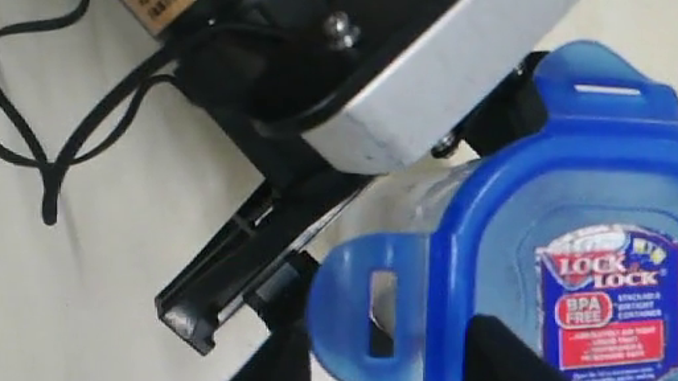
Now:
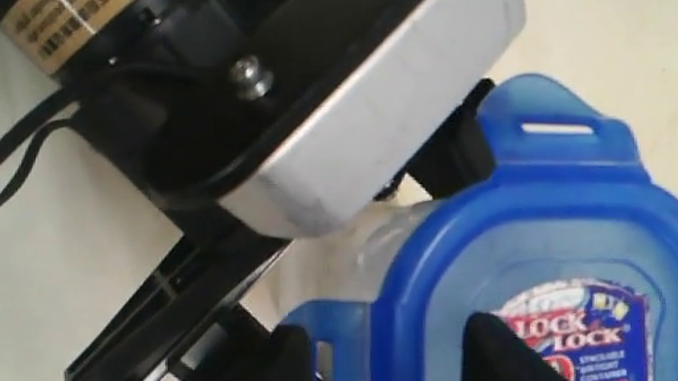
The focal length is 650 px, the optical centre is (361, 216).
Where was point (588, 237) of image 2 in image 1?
[631, 187]
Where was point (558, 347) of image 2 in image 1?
[598, 285]
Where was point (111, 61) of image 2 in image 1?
[211, 22]
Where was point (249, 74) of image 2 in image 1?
[339, 27]
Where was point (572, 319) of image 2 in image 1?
[613, 260]
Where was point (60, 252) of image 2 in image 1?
[144, 204]
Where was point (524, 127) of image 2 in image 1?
[576, 87]
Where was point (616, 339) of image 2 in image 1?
[653, 281]
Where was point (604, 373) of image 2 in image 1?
[640, 312]
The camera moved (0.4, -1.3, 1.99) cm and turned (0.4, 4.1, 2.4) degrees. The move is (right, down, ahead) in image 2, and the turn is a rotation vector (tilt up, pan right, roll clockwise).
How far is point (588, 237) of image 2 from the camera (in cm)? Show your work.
In image 1: (631, 187)
Lens distortion: small
Without the rotation = (631, 187) rotated by (-0.4, -4.1, -2.4) degrees = (577, 182)
Disparity in y = 182 − 237 = -55 px
Pixels from centre = 182 − 216 = -34 px
Depth = (focal length × move down − pixels from centre × move ahead) / disparity = (650 × (-1.3) − (-34) × 1.99) / (-55) = (-845 − (-67.66)) / (-55) = -777.34 / (-55) = 14.1 cm
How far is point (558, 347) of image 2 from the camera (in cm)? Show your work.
In image 1: (598, 285)
Lens distortion: small
Without the rotation = (598, 285) rotated by (-0.4, -4.1, -2.4) degrees = (549, 279)
Disparity in y = 279 − 347 = -68 px
Pixels from centre = 279 − 216 = 63 px
Depth = (focal length × move down − pixels from centre × move ahead) / disparity = (650 × (-1.3) − 63 × 1.99) / (-68) = (-845 − 125.37) / (-68) = -970.37 / (-68) = 14.3 cm
